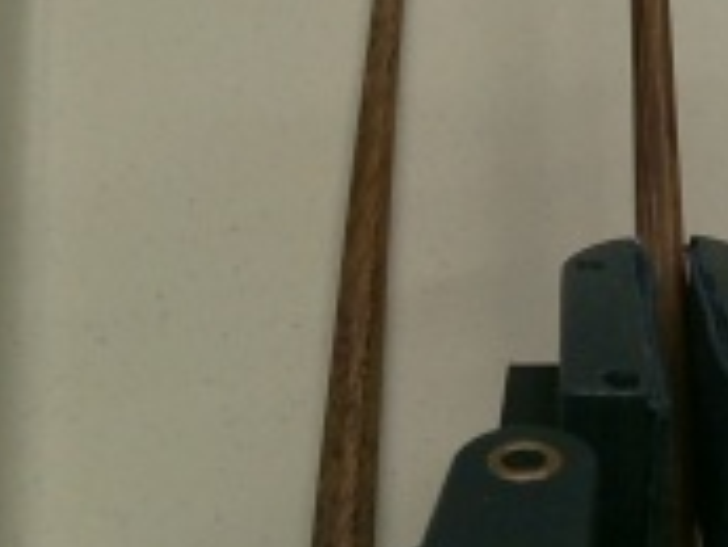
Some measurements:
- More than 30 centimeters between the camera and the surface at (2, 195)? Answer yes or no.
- no
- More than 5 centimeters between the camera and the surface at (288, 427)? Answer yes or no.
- yes
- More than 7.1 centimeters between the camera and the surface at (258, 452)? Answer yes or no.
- yes
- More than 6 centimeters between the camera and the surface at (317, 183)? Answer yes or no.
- yes
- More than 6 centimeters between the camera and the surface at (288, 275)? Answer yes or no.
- yes
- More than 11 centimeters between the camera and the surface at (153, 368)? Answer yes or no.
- yes
